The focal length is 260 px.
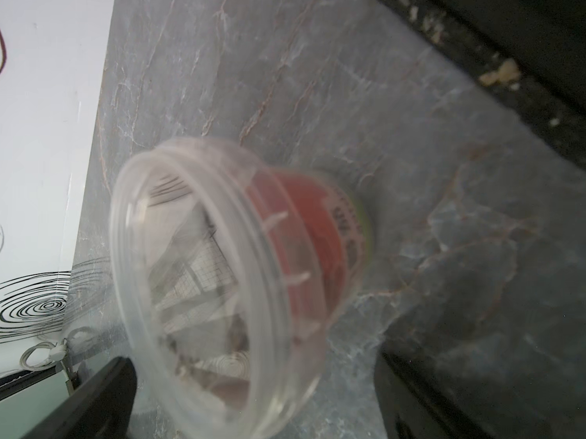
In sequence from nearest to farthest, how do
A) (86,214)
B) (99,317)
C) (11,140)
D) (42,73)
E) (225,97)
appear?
(225,97)
(42,73)
(11,140)
(86,214)
(99,317)

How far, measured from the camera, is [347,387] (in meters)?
0.113

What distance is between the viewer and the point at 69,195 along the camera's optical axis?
0.328 m

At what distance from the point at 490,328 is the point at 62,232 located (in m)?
0.517

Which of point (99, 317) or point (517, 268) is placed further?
point (99, 317)

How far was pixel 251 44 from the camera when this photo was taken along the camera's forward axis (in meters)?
0.115

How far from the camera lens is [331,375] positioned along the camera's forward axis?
117 mm

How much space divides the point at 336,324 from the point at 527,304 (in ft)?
0.191

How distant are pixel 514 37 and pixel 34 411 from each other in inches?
28.80

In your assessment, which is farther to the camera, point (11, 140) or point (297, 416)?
point (11, 140)

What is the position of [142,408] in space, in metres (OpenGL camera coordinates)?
(-0.170, -0.199, -0.273)

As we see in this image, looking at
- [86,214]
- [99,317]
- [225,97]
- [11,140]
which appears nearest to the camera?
[225,97]

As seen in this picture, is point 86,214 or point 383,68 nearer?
point 383,68

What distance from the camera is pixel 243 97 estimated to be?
0.122 meters

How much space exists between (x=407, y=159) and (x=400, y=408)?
0.072 meters

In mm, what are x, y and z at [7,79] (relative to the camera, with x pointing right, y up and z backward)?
(-255, 117, -198)

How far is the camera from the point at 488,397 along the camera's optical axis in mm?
86

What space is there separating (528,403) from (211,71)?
6.56 inches

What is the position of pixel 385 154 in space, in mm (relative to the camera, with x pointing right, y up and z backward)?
(29, 20, -91)

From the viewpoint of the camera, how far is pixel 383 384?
0.097 m

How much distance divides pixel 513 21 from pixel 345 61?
0.137ft

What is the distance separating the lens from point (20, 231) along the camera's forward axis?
32.7 cm

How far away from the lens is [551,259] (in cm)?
7.4
